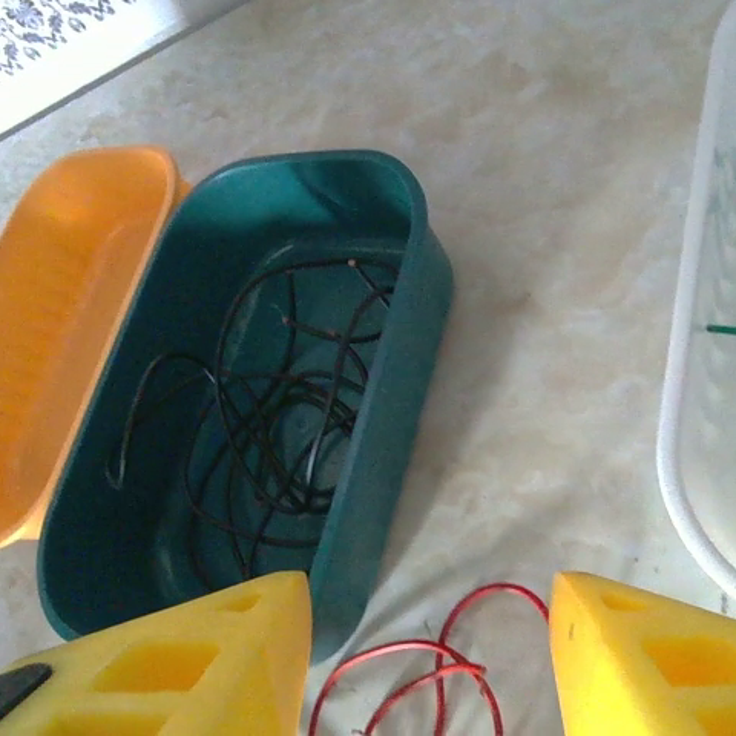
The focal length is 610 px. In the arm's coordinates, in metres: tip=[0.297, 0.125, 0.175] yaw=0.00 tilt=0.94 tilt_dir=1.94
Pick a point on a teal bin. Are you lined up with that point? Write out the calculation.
Teal bin: at (124, 552)
Going straight down, the gripper lands at: (616, 616)
Error right in the picture ≈ -0.239 m
Error up in the picture ≈ 0.033 m
Picture right, in the arm's axes = (cos(yaw), sin(yaw)) = (cos(0.00), sin(0.00)) = (1.000, 0.000)
Picture up, in the arm's axes = (-sin(yaw), cos(yaw)) = (0.000, 1.000)
Move = error right × picture right + error up × picture up = -0.239 × (1.000, 0.000) + 0.033 × (0.000, 1.000) = (-0.239, 0.033) m
New position = tip + move = (0.297, 0.125) + (-0.239, 0.033) = (0.058, 0.158) m
Length of the move = √((-0.239)² + 0.033²) = 0.241 m
Lined up (within 0.02 m)? 0.241 ≥ 0.02, so no
